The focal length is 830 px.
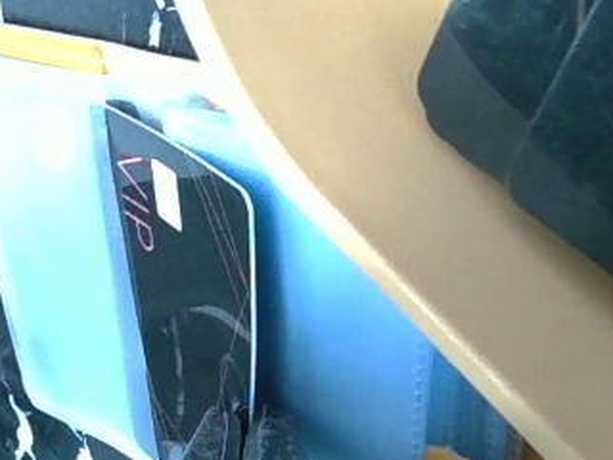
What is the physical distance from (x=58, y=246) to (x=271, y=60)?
0.121m

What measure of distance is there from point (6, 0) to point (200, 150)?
0.062 m

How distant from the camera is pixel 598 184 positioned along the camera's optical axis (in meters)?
0.069

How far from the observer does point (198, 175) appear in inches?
5.56

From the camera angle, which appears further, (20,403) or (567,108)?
(20,403)

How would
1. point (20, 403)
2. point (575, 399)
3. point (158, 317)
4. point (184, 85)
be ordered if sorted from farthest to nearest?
point (20, 403) > point (158, 317) > point (184, 85) > point (575, 399)

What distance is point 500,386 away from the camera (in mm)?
65

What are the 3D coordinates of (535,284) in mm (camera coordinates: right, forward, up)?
(19, 71, -5)

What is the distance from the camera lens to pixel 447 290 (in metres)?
0.069

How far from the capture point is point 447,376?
0.121 meters

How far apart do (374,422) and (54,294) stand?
9.1cm

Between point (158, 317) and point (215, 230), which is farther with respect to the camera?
point (158, 317)

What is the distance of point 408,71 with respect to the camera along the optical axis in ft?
0.266

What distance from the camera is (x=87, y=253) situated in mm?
175

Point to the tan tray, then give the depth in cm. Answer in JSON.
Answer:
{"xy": [550, 301], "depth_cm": 7.0}

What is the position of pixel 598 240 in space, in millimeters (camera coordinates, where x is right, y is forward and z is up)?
(25, 71, -1)

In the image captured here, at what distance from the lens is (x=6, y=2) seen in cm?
17.3

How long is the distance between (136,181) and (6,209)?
0.165ft
